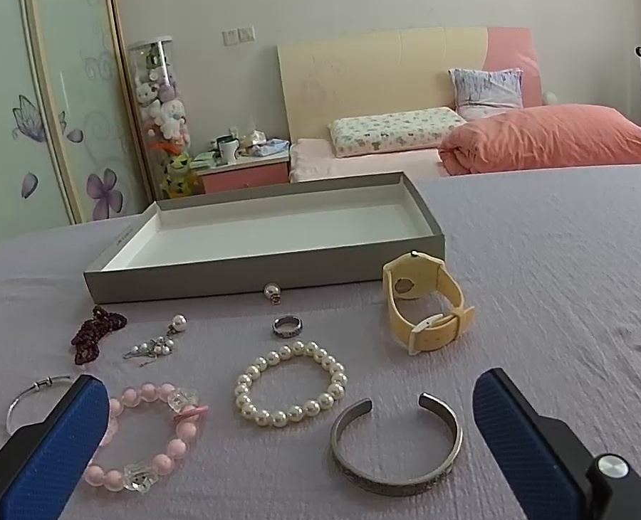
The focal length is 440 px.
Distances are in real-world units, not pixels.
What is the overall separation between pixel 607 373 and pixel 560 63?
2717mm

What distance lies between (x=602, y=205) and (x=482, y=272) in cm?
24.3

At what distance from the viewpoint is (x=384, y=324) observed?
1.025 ft

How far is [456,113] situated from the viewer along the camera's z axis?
7.162ft

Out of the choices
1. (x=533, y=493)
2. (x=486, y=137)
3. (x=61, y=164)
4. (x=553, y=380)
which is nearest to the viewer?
(x=533, y=493)

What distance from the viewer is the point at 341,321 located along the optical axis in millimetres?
321

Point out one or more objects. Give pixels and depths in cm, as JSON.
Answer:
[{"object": "cuff", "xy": [397, 447], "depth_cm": 21.0}]

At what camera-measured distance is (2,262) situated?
0.531 meters

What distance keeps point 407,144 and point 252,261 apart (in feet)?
5.613

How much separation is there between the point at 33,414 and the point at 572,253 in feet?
1.528

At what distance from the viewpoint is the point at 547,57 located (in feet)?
7.275

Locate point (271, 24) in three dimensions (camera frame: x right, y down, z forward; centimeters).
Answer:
(-25.5, -128.4, 214.1)

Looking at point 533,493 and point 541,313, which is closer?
point 533,493

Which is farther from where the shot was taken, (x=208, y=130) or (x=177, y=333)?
(x=208, y=130)

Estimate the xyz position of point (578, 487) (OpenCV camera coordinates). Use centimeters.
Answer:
(4.6, 4.0, 6.0)

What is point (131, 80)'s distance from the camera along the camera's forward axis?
2194 mm

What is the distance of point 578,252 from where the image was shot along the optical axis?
1.194 ft

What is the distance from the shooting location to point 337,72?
2.195 meters
